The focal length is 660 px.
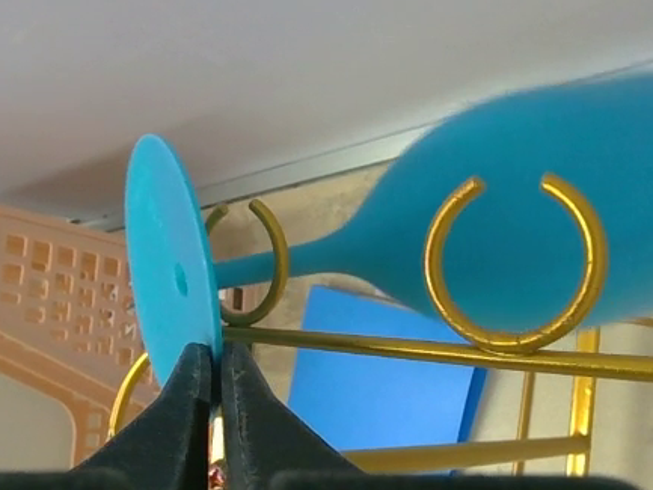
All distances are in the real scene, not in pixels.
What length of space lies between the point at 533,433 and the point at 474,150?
13.00 inches

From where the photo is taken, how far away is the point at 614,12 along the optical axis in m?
0.408

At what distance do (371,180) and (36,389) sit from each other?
0.389m

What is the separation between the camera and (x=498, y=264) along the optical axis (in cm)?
17.1

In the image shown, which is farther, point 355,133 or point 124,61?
point 355,133

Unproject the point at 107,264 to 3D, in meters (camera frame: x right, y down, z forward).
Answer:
(-0.173, 0.015, 0.498)

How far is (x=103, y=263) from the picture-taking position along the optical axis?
494 mm

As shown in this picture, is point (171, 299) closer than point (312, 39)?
Yes

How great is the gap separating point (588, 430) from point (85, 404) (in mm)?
468

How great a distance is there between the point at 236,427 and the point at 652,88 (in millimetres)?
155

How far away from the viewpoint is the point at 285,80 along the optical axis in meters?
0.478

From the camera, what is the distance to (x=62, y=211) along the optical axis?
808 mm

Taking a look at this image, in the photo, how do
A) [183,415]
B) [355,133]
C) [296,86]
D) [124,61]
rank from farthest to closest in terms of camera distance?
1. [355,133]
2. [296,86]
3. [124,61]
4. [183,415]

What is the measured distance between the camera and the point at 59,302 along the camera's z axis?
1.501 feet

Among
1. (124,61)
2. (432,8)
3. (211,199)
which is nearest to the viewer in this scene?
(432,8)

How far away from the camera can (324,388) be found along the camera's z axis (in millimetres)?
544

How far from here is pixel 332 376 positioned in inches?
21.35

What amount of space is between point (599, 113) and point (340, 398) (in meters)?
0.393

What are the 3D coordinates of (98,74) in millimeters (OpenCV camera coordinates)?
(-164, -123, 460)

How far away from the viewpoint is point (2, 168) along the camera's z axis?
2.135 ft

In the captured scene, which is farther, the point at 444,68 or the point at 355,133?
the point at 355,133

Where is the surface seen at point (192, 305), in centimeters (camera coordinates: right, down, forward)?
(-3.0, 1.3, 14.4)

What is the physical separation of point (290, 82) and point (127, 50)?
118 mm
